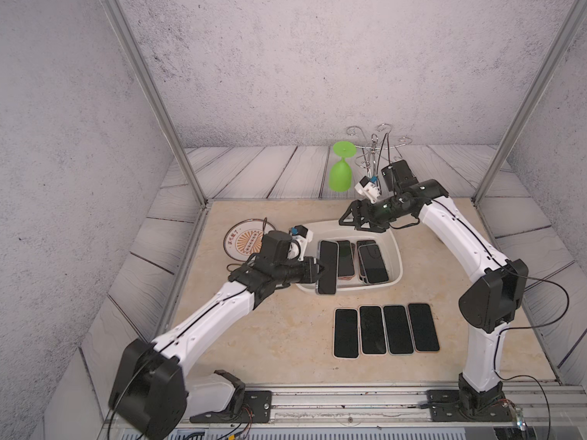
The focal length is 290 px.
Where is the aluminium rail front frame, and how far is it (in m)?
(536, 412), 0.758 m
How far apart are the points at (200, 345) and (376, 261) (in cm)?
64.8
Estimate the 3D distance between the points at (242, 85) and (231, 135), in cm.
19.8
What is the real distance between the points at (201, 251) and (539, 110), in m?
1.24
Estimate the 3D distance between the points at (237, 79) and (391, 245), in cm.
72.6
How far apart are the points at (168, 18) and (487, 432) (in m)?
1.33
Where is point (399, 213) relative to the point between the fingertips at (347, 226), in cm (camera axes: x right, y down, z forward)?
11.8, -3.4, -11.1
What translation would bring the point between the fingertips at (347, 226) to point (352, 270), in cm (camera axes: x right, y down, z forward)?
3.1, 15.1, 16.3
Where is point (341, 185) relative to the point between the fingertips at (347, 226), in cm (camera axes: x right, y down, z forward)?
-0.7, -13.6, 18.3
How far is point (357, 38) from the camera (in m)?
0.82
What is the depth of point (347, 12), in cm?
77.1
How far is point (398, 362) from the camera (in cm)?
82.3
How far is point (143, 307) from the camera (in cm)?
87.5
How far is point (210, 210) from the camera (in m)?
1.22
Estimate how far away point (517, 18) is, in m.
0.78
